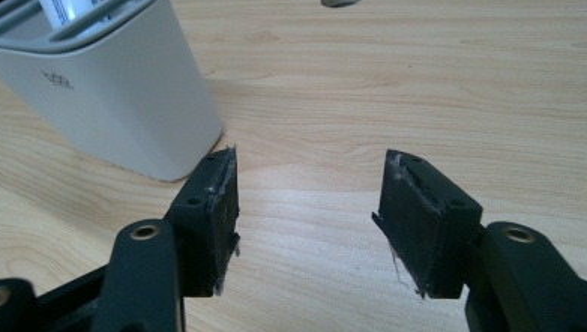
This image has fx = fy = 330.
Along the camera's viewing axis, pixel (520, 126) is 21.2 centimetres out.
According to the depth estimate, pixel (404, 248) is 9.0 centimetres from the camera.
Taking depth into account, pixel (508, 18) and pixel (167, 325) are 35.1 centimetres apart.
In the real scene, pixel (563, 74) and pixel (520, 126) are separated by 6.4 centimetres, point to point.
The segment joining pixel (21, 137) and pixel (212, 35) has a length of 22.6 centimetres.
